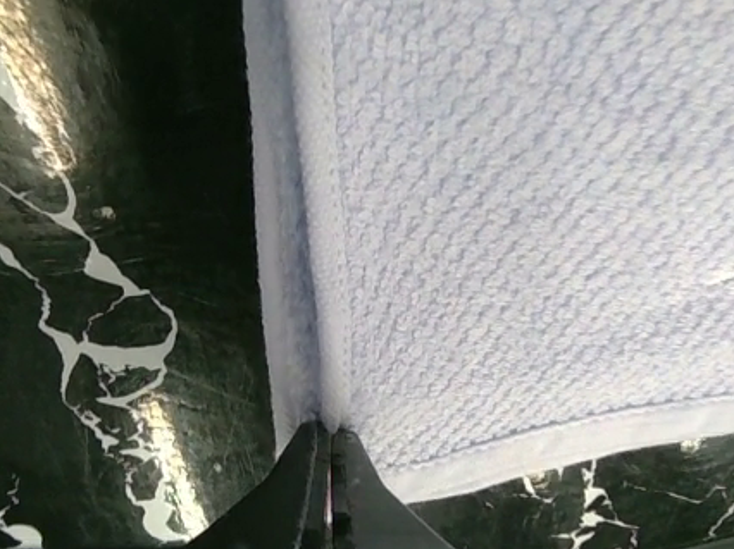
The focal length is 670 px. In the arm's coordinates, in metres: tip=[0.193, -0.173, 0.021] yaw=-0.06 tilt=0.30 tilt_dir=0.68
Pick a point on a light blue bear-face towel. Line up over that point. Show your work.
Light blue bear-face towel: pixel (572, 178)
Where the gripper would land: (319, 402)
Offset right in the picture ≈ 0.050 m
Offset up in the picture ≈ 0.054 m
Picture right, in the arm's axes = (cos(yaw), sin(yaw)) = (cos(-0.06), sin(-0.06)) = (0.998, -0.060)
Picture up, in the arm's axes = (-sin(yaw), cos(yaw)) = (0.060, 0.998)
Move = offset right * picture right + offset up * picture up = 0.050 * (0.998, -0.060) + 0.054 * (0.060, 0.998) = (0.053, 0.051) m
Goal = tip + move = (0.193, -0.173) + (0.053, 0.051) = (0.246, -0.122) m
Distance to move = sqrt(0.053^2 + 0.051^2) = 0.074 m
Lined up before moving (within 0.02 m)? 0.074 >= 0.02, so no
